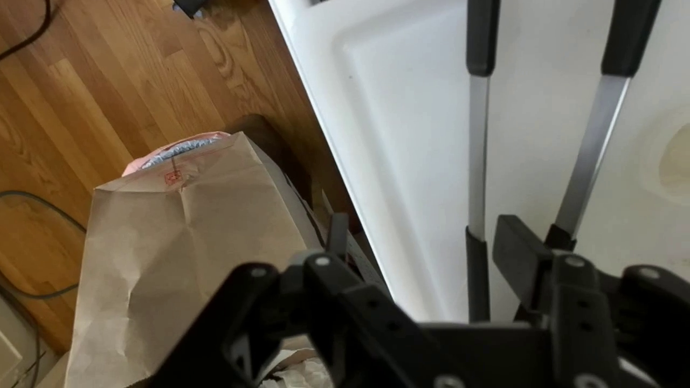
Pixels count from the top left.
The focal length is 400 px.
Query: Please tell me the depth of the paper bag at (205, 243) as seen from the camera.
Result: 41 cm
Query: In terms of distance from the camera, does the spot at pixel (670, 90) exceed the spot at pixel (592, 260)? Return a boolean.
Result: false
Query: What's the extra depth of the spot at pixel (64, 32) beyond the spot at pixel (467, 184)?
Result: 86 cm
